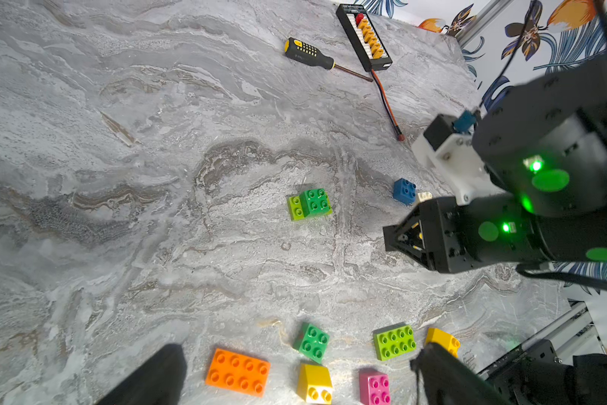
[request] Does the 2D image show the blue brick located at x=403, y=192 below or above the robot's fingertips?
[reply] Above.
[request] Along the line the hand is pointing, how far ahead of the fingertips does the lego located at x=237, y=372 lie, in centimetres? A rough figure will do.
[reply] 11 centimetres.
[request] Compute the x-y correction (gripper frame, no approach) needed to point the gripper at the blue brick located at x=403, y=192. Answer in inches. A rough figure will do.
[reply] Right: 7 inches, down: 3 inches.
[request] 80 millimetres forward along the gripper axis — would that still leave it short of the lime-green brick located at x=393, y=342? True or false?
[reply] True.
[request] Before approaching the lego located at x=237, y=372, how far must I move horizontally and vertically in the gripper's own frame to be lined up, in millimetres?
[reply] Left: 71 millimetres, down: 175 millimetres.
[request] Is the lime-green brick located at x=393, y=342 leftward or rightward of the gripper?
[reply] Right.
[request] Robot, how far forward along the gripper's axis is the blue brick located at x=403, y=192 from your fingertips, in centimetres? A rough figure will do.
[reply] 34 centimetres.
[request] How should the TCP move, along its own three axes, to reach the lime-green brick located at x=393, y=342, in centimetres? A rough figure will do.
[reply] Right: 13 centimetres, down: 22 centimetres, forward: 18 centimetres.
